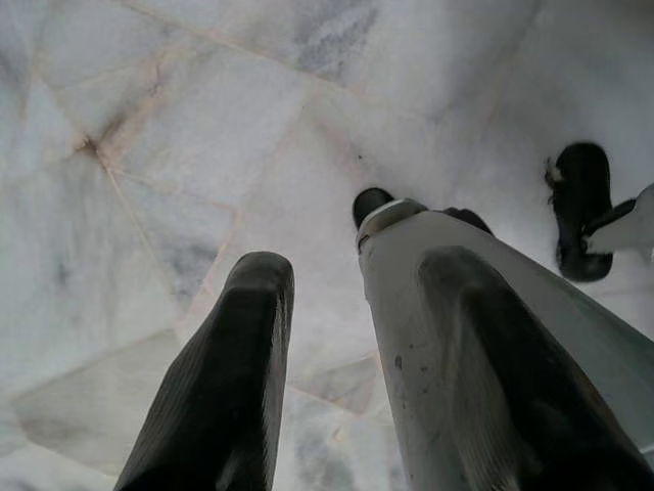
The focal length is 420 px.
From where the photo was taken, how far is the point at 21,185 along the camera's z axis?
2.192ft

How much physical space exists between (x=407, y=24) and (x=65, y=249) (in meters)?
0.639

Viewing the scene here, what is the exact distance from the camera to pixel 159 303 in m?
0.678

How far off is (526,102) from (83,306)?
0.767m

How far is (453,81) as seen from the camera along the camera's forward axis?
23.00 inches

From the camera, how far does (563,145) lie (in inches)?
23.06

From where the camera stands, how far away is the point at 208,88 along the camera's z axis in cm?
61.3

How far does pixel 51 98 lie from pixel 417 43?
0.562 meters

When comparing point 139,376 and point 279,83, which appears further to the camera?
point 139,376

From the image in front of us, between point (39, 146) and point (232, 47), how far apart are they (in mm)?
350

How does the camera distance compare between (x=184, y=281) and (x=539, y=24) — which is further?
(x=184, y=281)

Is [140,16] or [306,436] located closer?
[140,16]

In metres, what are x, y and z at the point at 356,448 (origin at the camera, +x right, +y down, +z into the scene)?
(0.042, 0.332, 0.681)

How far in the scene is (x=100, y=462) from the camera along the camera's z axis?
77.3cm

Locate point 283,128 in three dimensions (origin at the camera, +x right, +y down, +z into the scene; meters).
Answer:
(-0.069, -0.176, 0.612)

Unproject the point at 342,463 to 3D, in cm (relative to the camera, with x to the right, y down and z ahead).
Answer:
(2.1, 36.1, 68.8)

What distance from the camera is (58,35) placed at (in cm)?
62.0

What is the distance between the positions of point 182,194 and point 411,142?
35.9 cm

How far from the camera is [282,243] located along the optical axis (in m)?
0.637

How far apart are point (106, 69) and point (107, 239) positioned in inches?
10.37

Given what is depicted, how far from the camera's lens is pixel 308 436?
68.4 centimetres
